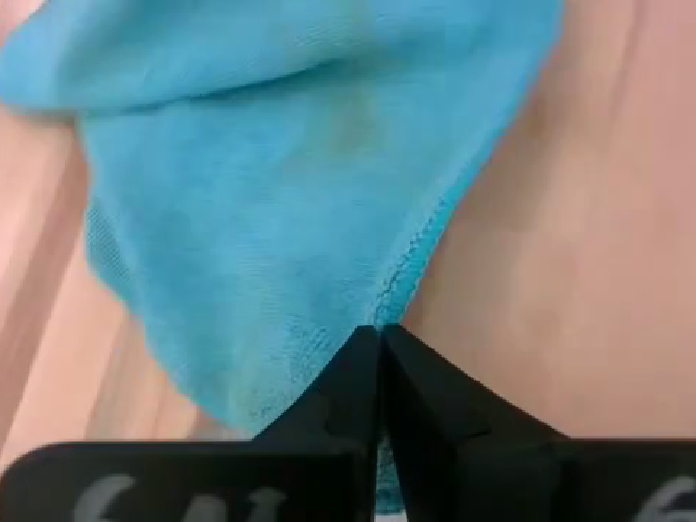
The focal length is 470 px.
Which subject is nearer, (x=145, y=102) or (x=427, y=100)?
(x=427, y=100)

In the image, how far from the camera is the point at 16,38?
0.812 ft

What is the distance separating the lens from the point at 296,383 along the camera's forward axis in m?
0.17

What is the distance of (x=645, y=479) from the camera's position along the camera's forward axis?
0.04m

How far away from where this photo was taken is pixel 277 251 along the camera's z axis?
187 millimetres

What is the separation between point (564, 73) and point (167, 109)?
0.561 feet

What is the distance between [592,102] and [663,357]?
0.296 feet

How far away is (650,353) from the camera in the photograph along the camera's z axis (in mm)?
148

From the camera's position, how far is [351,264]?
0.18 metres

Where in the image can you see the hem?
[409,268]

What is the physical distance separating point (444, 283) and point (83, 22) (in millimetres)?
210

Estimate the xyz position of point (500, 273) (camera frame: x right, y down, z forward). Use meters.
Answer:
(0.053, 0.004, 0.166)

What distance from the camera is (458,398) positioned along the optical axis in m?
0.07

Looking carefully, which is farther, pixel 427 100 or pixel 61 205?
pixel 61 205

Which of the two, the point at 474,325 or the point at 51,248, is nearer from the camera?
the point at 474,325

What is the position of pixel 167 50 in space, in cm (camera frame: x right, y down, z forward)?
(-8.4, -9.8, 21.5)

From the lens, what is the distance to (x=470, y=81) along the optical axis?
17.9 cm

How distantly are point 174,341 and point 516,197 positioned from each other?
144 millimetres
